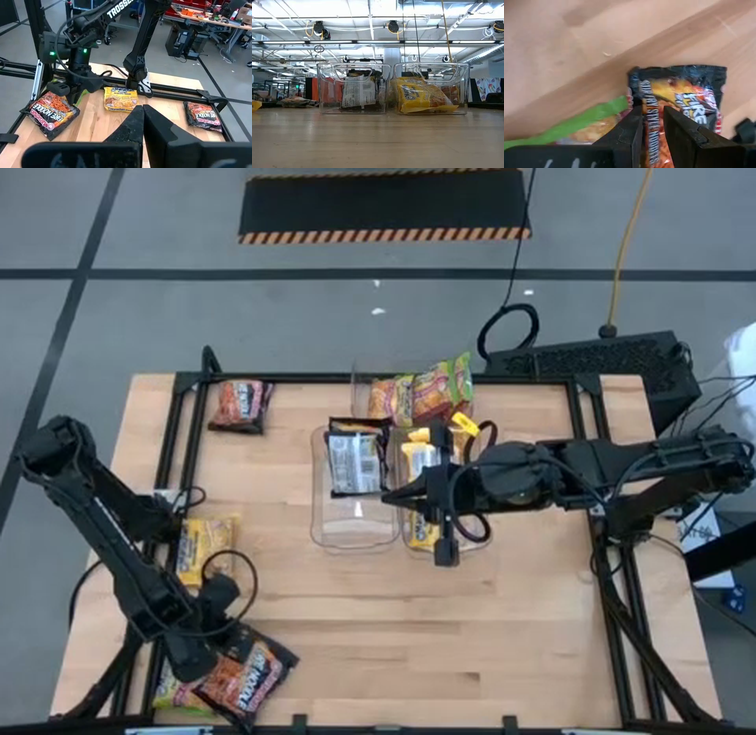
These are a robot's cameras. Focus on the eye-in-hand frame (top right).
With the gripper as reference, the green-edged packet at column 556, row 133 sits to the left.
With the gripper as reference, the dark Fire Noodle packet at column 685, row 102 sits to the right.
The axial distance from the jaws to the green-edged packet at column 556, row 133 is 1.7 centimeters.
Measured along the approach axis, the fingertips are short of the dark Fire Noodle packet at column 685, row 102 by 2.7 centimeters.
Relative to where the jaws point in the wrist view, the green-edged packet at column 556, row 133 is 3.0 centimeters down.
